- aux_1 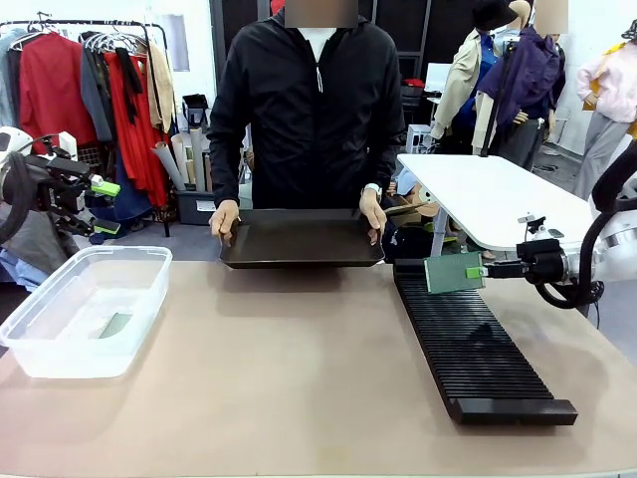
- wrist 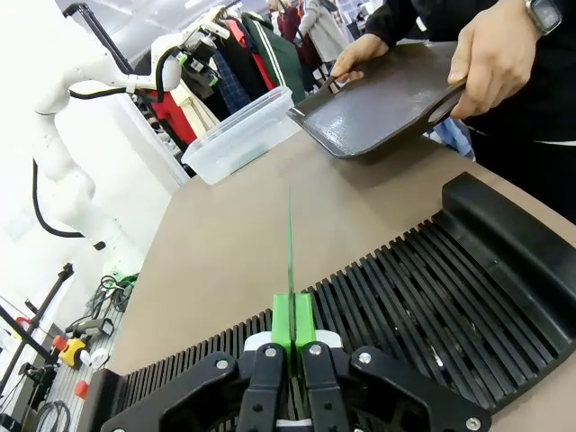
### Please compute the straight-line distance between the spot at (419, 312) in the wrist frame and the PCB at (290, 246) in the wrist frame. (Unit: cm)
22.2 cm

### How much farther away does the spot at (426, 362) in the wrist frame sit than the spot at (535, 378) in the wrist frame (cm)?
4.9 cm

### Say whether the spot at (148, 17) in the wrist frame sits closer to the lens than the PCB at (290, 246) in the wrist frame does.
No

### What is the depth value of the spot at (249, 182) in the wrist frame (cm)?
69.6 cm

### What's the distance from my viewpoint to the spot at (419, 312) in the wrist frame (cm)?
22.0 cm

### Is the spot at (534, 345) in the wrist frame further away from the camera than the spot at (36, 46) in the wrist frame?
No

